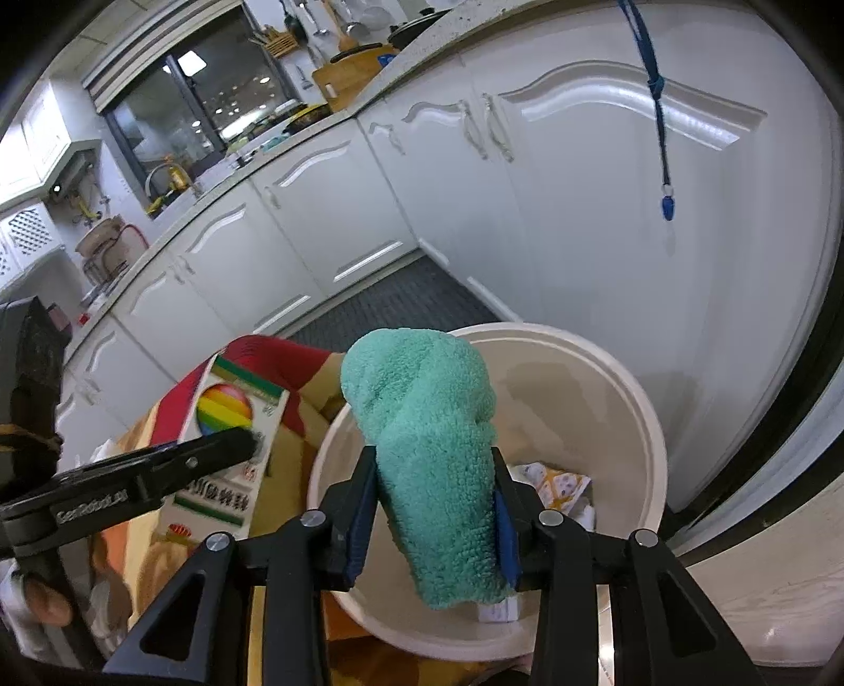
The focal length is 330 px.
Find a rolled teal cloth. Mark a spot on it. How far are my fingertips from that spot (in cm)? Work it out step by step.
Where the fingertips would meet: pixel (427, 465), depth ≈ 12.9 cm
Rolled teal cloth: pixel (422, 412), depth ≈ 10.1 cm
Forward = object depth - fingertip depth = 10.1 - 12.9 = -2.8 cm
Right of the fingertips ≈ -0.2 cm
Down from the fingertips ≈ -2.5 cm
Total distance = sqrt(forward^2 + right^2 + down^2) = sqrt((-2.8)^2 + (-0.2)^2 + (-2.5)^2) = 3.8 cm
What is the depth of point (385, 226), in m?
1.264
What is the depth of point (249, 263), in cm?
114.6
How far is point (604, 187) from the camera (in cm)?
25.0
